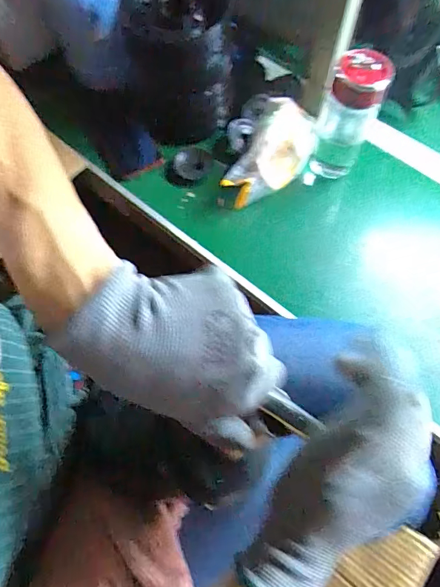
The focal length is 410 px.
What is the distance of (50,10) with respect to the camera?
0.650 m

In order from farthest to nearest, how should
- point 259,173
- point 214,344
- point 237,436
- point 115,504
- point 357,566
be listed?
point 259,173 → point 357,566 → point 115,504 → point 237,436 → point 214,344

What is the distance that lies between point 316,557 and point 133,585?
0.557 feet

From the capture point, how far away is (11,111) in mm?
238

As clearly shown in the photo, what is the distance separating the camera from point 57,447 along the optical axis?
1.236 feet

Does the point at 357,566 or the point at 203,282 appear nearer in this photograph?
the point at 203,282

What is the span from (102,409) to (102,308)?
23.7 centimetres

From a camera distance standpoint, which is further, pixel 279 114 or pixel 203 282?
pixel 279 114

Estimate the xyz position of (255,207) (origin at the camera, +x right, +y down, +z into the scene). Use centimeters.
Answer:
(5.5, -13.2, 62.8)

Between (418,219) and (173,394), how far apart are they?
550 mm

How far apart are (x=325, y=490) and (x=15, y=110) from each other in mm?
285

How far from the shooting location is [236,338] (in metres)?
0.217

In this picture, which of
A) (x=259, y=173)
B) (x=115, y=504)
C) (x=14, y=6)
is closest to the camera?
(x=115, y=504)

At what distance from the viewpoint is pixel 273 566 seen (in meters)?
0.233

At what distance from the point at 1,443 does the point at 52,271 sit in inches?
5.51

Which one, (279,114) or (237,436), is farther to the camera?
(279,114)

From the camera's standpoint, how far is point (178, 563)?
0.323 meters

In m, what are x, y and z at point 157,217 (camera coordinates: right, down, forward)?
(-0.093, -0.114, 0.609)

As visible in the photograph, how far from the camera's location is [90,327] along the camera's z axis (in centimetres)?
20.3

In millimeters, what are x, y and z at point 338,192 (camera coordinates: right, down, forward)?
(186, -158, 639)

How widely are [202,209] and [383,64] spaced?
0.987ft

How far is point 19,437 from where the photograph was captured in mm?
296

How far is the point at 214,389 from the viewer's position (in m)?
0.220
